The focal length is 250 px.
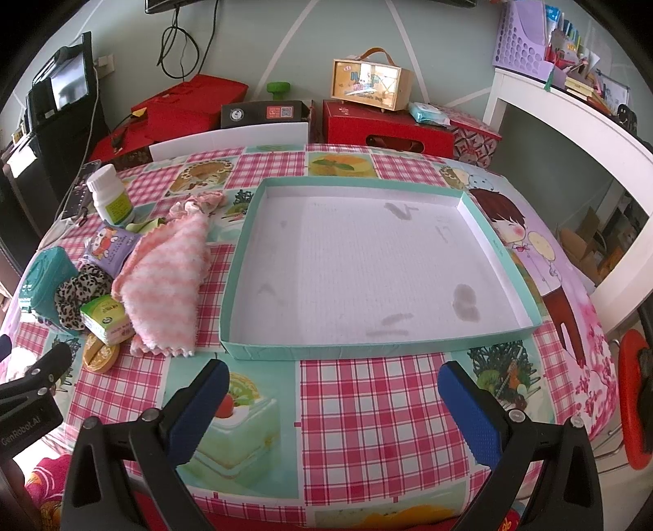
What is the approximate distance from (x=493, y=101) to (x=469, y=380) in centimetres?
92.6

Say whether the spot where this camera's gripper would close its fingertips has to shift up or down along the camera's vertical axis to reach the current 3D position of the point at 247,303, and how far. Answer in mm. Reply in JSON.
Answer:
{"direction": "up", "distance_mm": 23}

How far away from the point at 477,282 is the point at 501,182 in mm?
365

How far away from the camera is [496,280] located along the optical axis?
0.254 metres

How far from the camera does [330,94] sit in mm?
575

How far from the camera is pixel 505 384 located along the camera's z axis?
0.180 m

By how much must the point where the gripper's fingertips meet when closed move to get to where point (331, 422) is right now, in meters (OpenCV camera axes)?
(-0.001, 0.061, 0.034)

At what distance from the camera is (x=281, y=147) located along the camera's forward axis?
0.435 metres

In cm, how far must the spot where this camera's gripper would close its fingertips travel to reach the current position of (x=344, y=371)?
6.7

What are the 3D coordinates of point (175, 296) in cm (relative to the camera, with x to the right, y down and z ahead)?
(-13.4, 0.7, 18.7)

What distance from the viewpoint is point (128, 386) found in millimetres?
160

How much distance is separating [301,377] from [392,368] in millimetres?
72

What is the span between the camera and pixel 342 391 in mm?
179

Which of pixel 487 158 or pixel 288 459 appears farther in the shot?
pixel 487 158

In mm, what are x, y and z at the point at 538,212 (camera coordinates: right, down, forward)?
(1117, -407, 961)

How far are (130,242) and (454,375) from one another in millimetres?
331

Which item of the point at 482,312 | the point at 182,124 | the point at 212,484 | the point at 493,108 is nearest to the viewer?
the point at 212,484

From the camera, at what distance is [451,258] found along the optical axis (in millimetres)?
270

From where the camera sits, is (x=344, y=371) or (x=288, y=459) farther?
(x=344, y=371)

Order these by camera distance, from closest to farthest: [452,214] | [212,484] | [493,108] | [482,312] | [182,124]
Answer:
[212,484], [482,312], [452,214], [182,124], [493,108]

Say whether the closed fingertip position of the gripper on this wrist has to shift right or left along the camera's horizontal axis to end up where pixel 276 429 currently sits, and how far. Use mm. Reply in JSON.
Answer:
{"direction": "left", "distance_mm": 40}

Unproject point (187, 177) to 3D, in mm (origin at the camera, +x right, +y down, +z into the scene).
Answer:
(-262, -202, 372)

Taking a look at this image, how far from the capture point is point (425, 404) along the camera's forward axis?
6.80 inches

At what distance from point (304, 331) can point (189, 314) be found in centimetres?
10.1

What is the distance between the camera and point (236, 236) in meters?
0.278

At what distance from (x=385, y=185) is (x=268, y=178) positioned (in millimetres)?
158

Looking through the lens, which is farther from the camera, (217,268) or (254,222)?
(254,222)
